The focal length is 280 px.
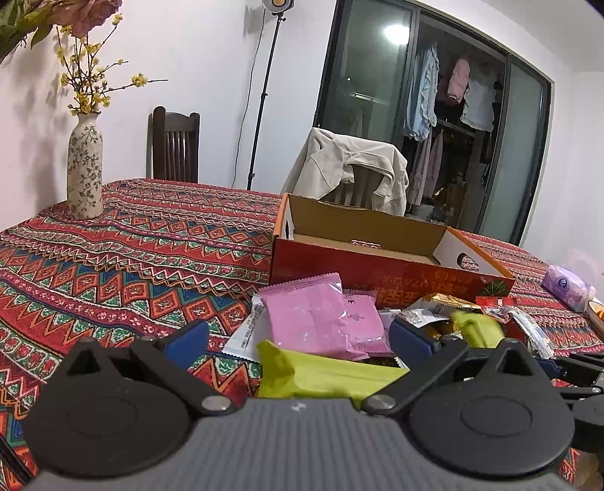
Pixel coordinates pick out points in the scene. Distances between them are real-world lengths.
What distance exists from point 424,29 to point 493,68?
0.952 metres

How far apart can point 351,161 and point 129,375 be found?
1.295 m

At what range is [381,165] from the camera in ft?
4.088

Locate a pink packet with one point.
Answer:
[321, 315]

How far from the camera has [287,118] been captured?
1813 mm

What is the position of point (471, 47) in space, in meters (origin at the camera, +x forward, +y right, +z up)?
(1.836, 1.688, 2.007)

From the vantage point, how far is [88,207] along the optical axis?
15.65 inches

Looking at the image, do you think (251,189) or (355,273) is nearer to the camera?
(355,273)

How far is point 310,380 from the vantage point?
0.148 m

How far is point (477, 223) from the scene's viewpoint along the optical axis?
2.398 meters

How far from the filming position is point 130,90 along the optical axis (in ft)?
1.968

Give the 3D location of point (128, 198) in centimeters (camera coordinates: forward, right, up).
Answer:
(54.6, -38.7, 12.0)

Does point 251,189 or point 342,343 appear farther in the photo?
point 251,189

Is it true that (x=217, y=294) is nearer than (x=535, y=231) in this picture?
Yes

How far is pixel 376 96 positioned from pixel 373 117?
18.0 cm

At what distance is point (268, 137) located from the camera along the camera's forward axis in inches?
71.73

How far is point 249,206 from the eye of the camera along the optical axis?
636mm

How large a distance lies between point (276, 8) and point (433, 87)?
1727 mm
